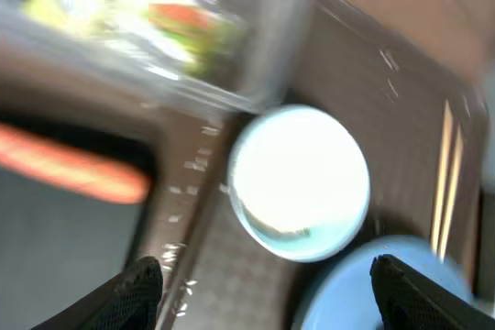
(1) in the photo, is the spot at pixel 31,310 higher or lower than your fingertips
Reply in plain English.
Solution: The spot at pixel 31,310 is lower in the photo.
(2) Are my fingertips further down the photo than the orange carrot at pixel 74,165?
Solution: Yes.
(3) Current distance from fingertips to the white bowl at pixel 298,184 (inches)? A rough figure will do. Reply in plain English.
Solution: The gap from the gripper tips to the white bowl at pixel 298,184 is around 7 inches.
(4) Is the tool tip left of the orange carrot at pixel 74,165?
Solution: no
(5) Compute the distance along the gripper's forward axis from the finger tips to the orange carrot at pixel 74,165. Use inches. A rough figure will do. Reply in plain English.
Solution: The approach depth from the fingertips to the orange carrot at pixel 74,165 is about 4 inches.
